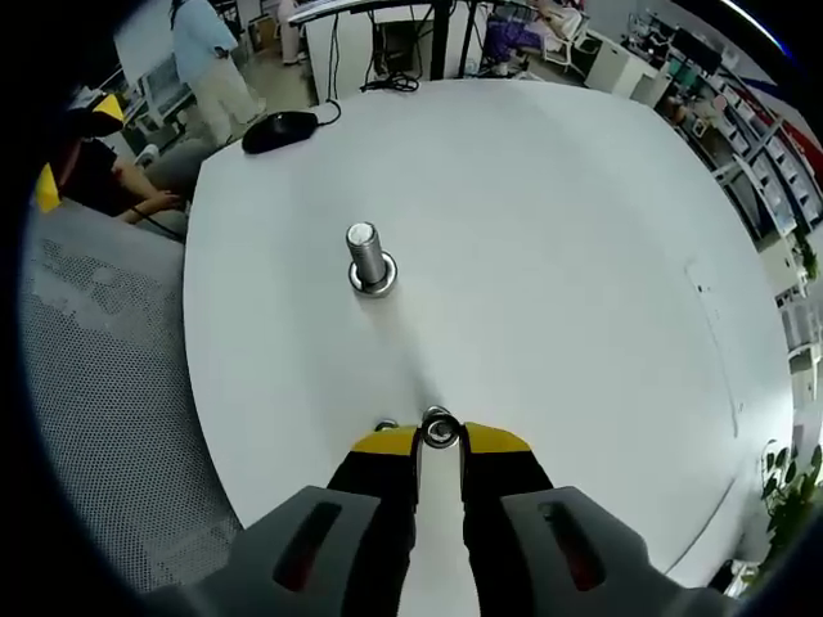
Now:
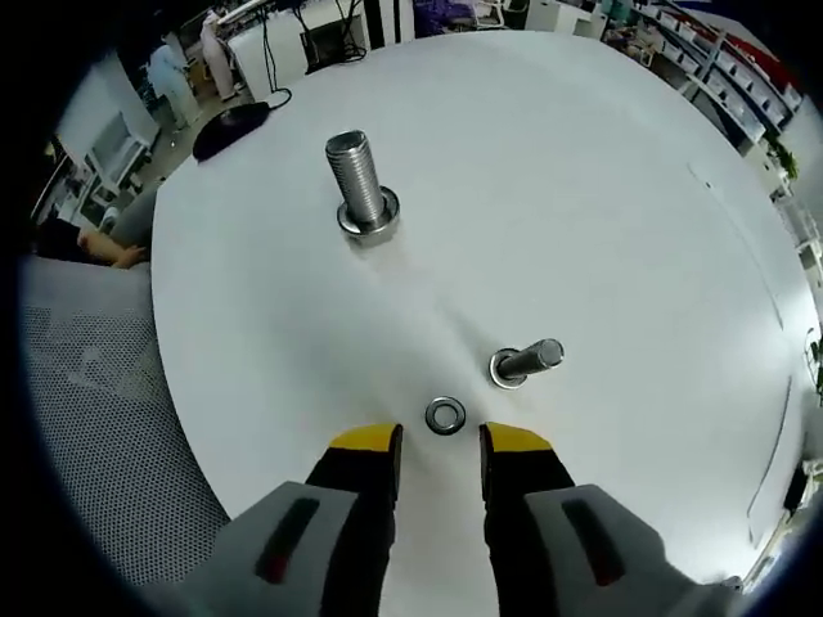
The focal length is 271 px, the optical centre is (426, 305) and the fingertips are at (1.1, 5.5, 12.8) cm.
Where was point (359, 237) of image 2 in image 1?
[362, 293]
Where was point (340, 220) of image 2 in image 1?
[350, 273]
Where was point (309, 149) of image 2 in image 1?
[344, 180]
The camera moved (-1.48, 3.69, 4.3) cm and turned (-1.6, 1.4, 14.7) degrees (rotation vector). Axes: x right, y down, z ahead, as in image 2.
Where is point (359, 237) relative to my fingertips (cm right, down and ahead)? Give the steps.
In image 1: (362, 293)
Lens distortion: small
Without the rotation = (362, 293) rotated by (1.6, -1.4, -14.7) degrees = (353, 303)
Shift in y = 303 - 237 = 66 px
Pixels from centre = 303 - 305 = -2 px
Depth = (focal length × move down - pixels from centre × move ahead) / shift = (271 × 3.69 - (-2) × 4.3) / 66 = (999.99 - (-8.6)) / 66 = 1008.59 / 66 = 15.3 cm
Right of the camera ≈ -4.0 cm
Down from the camera ≈ -4.1 cm
From the fingertips = (right, down, depth) - fingertips = (-4.0, -4.1, 15.3) - (1.1, 5.5, 12.8) = (-5.1, -9.6, 2.5) cm
Between the fingers? no
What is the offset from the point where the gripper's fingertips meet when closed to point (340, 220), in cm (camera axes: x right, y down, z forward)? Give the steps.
In image 1: (350, 273)
Lens distortion: too large to triangulate
Depth ≈ 15.4 cm
Right of the camera ≈ -5.3 cm
Down from the camera ≈ -5.2 cm
From the fingertips = (right, down, depth) - fingertips = (-5.3, -5.2, 15.4) - (1.1, 5.5, 12.8) = (-6.4, -10.7, 2.6) cm
Between the fingers? no
